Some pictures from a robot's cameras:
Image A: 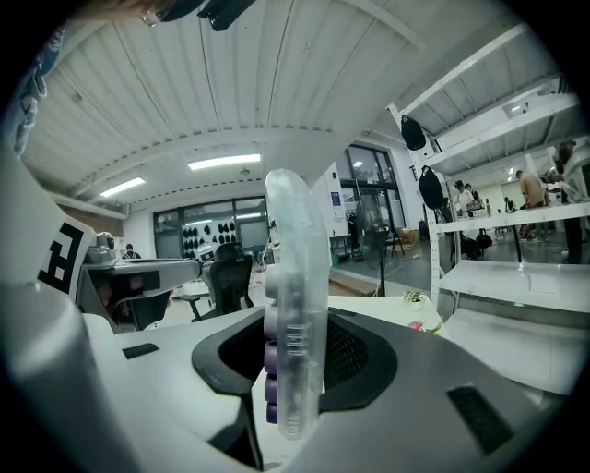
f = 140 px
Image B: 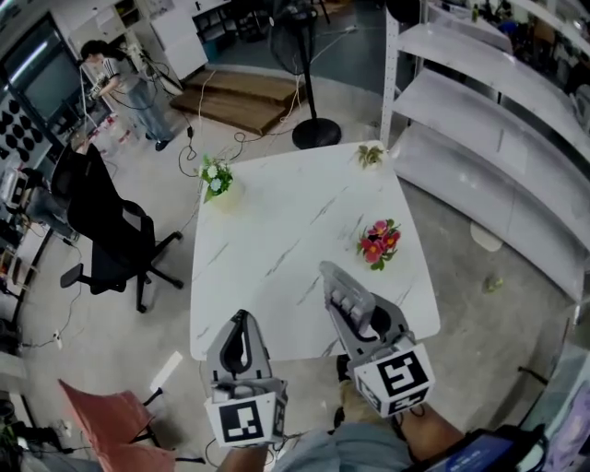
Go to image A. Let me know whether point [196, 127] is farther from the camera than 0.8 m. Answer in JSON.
{"value": true}

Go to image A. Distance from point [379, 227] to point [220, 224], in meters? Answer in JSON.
{"value_m": 3.7}

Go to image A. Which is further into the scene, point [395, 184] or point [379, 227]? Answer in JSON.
{"value": "point [395, 184]"}

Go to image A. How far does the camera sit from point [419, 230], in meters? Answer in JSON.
{"value_m": 4.6}

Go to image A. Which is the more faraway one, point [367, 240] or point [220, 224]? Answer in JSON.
{"value": "point [220, 224]"}

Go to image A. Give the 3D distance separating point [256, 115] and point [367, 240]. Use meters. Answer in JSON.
{"value_m": 2.2}

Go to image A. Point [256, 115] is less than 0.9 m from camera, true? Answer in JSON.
{"value": false}

